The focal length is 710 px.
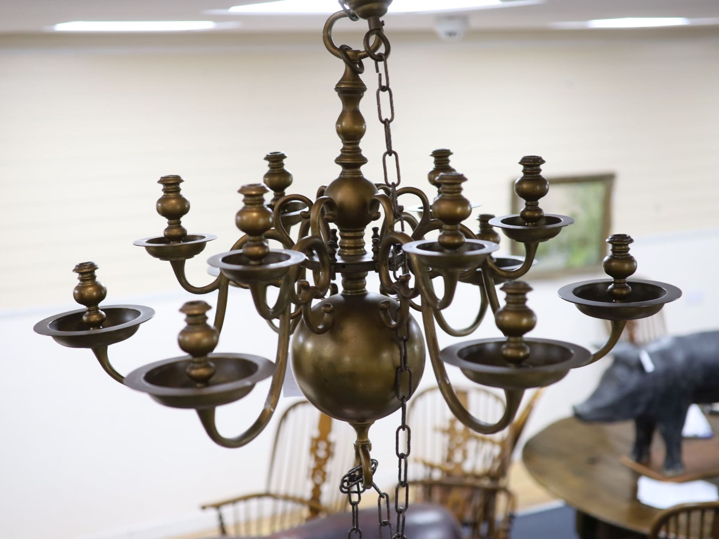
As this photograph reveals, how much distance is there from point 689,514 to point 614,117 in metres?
3.29

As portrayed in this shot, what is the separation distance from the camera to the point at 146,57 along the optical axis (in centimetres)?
408

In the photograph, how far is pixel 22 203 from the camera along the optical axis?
3987 millimetres

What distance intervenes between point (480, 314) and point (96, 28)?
2834 mm

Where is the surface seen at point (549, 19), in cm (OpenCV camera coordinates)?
(103, -135, 386)

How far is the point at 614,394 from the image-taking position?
3.55m

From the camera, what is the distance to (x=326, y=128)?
4.51 metres

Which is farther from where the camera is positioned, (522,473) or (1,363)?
(522,473)

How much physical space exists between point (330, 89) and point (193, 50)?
86cm

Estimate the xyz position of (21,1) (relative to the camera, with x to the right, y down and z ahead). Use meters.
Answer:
(-1.15, -0.91, 2.40)

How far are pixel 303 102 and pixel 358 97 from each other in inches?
124

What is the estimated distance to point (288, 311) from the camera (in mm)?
1199

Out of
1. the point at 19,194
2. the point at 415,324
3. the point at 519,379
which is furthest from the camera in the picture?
the point at 19,194

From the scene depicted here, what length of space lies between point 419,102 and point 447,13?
1.20m

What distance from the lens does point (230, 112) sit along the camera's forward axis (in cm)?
430

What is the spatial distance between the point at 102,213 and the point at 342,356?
3311 mm

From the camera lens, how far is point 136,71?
161 inches

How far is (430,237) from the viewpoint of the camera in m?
5.07

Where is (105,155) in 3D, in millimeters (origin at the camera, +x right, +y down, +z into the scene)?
(-1472, -663, 4099)

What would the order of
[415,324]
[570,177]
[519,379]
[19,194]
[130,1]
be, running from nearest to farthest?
[519,379] < [415,324] < [130,1] < [19,194] < [570,177]

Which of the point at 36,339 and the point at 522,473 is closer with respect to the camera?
the point at 36,339

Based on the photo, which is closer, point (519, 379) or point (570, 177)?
point (519, 379)

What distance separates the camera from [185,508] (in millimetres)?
4620
